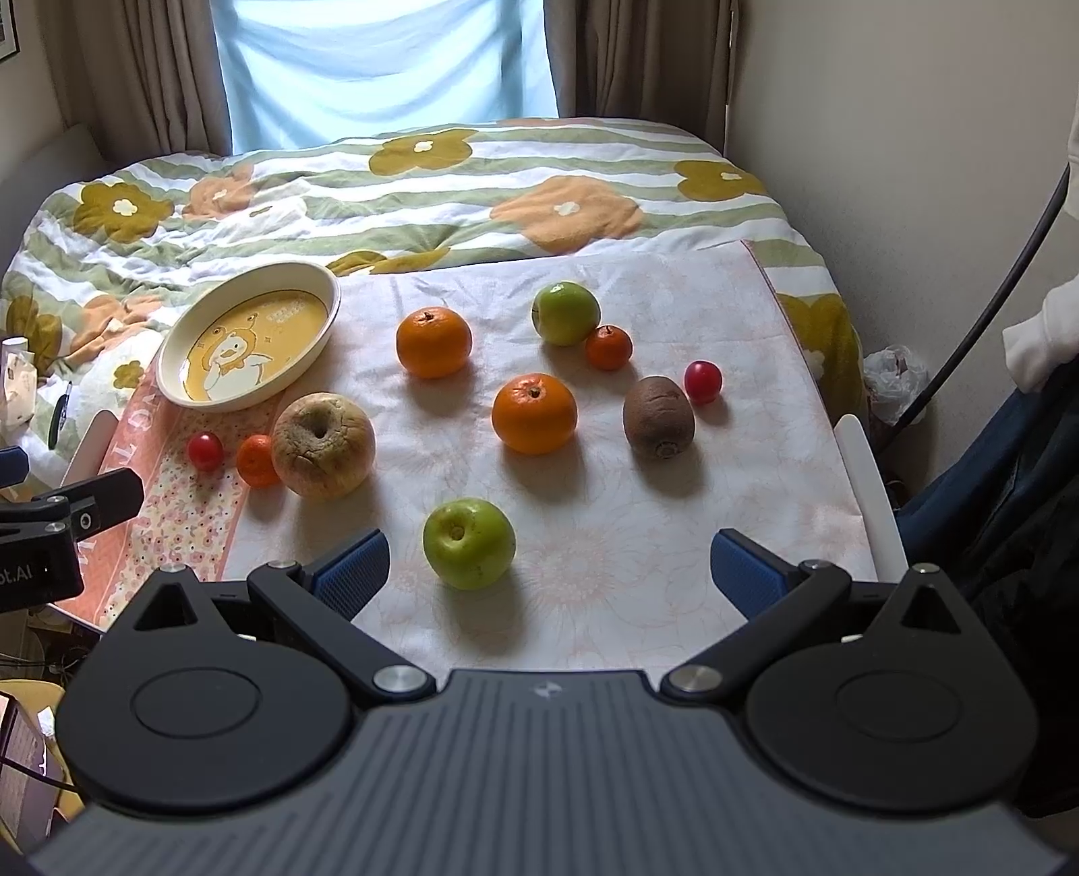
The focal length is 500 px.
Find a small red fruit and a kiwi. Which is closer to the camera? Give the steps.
Small red fruit: pixel (702, 381), depth ~ 36.7 cm
Kiwi: pixel (657, 415), depth ~ 33.0 cm
Depths: 33.0 < 36.7
Answer: kiwi
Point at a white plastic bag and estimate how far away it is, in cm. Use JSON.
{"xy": [897, 375], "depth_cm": 75.1}
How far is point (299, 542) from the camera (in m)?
0.306
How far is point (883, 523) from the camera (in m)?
0.275
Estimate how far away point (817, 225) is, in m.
1.003
